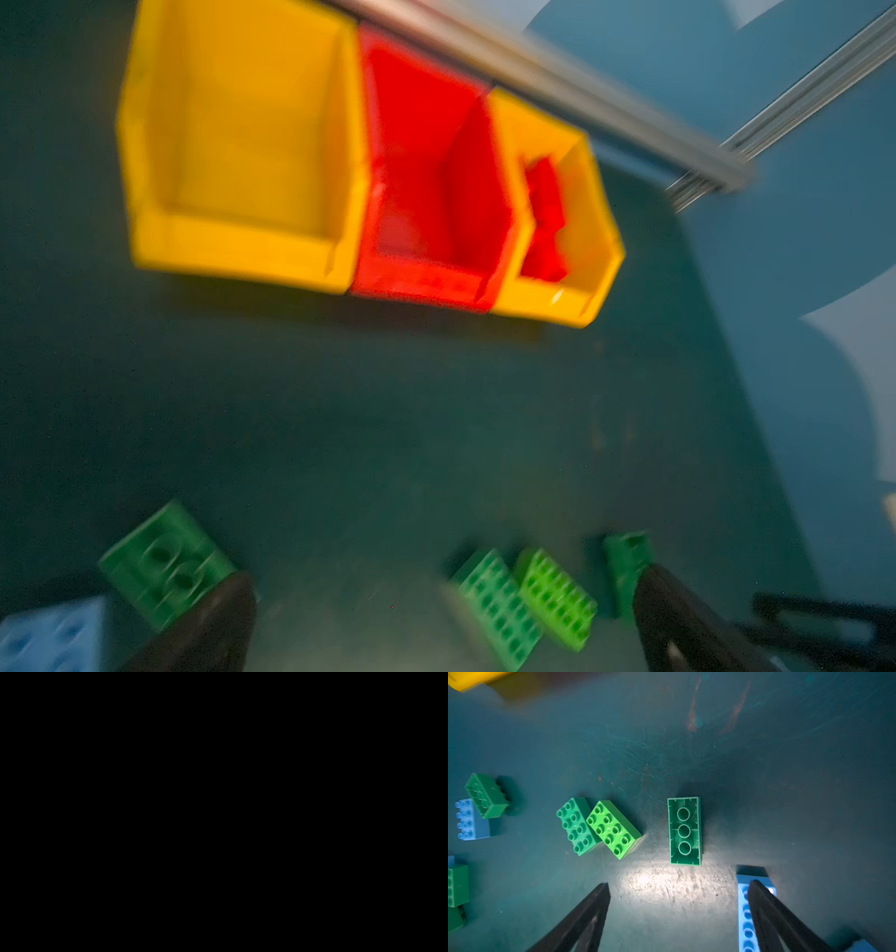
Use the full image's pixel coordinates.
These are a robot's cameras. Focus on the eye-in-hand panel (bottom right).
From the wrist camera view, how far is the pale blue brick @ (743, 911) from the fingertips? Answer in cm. 9.5 centimetres
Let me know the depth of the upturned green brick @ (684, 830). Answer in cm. 16.0 centimetres
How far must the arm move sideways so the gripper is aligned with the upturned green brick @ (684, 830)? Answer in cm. right 1.4 centimetres
